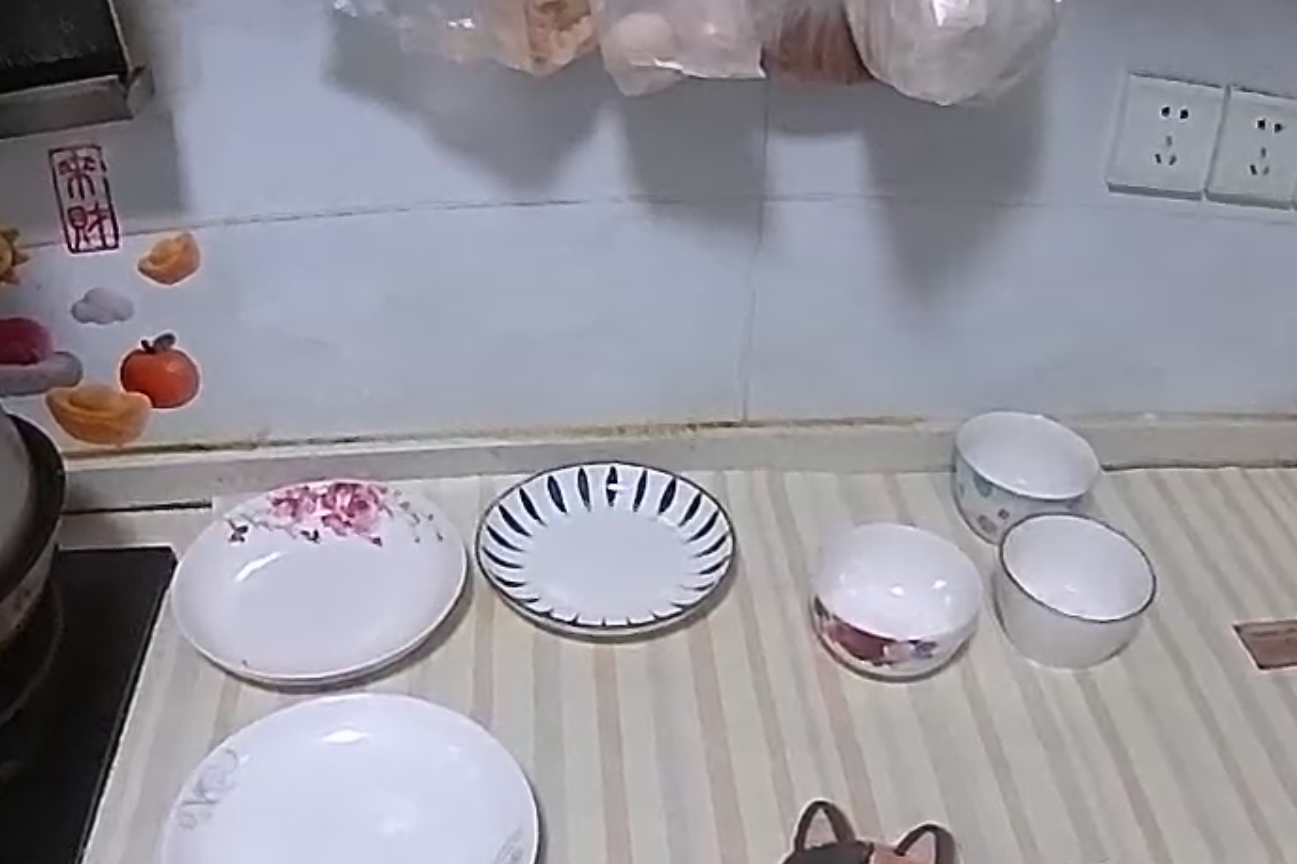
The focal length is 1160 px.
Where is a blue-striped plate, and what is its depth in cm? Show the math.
Location: (614, 550)
Opposite edges: (475, 551), (736, 551)
Apparent size = 736 - 475 = 261 px
True size ≈ 18.8 cm
Depth = focal length * true size / apparent size = 1160 * 18.8 / 261 = 83.6 cm
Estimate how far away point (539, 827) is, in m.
0.654
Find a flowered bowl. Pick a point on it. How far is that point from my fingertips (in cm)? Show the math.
Where the fingertips would meet: at (537, 834), depth ≈ 13.1 cm
Flowered bowl: at (896, 597), depth ≈ 74.8 cm
Ahead = object depth - fingertip depth = 74.8 - 13.1 = 61.7 cm
Right of the fingertips ≈ 24.0 cm
Down from the fingertips ≈ 0.8 cm
Distance = sqrt(ahead^2 + right^2 + down^2) = sqrt(61.7^2 + 24.0^2 + 0.8^2) = 66.2 cm
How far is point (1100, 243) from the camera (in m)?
0.788
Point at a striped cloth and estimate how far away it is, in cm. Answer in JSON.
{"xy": [1194, 772], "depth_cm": 65.7}
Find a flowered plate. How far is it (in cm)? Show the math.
Location: (319, 578)
Opposite edges: (172, 606), (468, 563)
Apparent size = sqrt((468 - 172)^2 + (606 - 563)^2) = 299 px
True size ≈ 21.6 cm
Depth = focal length * true size / apparent size = 1160 * 21.6 / 299 = 83.8 cm
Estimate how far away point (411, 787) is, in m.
0.680
